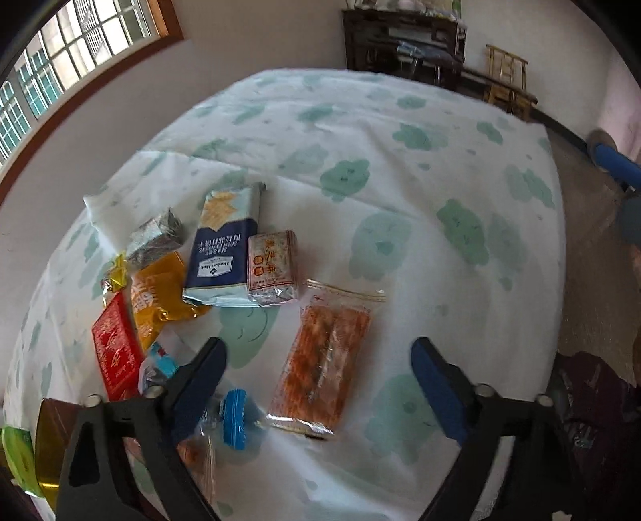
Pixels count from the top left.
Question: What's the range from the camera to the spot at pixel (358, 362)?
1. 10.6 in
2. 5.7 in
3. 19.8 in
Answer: 2.

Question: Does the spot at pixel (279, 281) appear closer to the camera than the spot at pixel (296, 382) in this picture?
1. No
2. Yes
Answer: 1.

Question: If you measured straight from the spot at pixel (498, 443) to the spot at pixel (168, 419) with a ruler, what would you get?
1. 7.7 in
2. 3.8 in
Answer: 2.

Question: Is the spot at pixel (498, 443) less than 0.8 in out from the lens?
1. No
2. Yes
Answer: 1.

